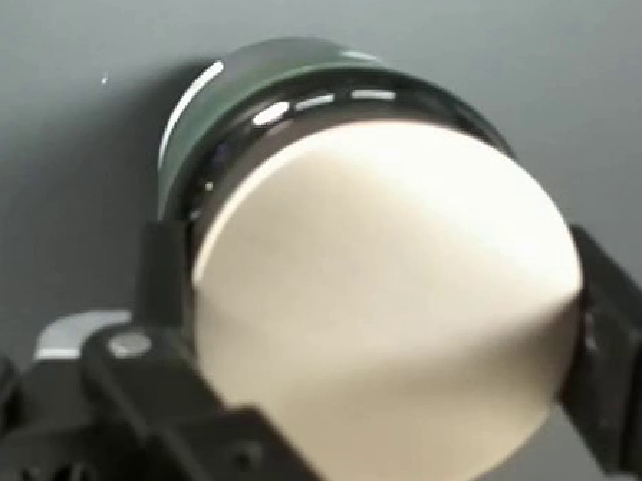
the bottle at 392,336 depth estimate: 15.4 centimetres.
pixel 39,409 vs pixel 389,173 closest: Pixel 39,409.
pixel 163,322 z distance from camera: 13.0 centimetres.
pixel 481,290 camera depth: 15.4 centimetres.
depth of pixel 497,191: 15.1 centimetres.
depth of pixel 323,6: 28.2 centimetres.
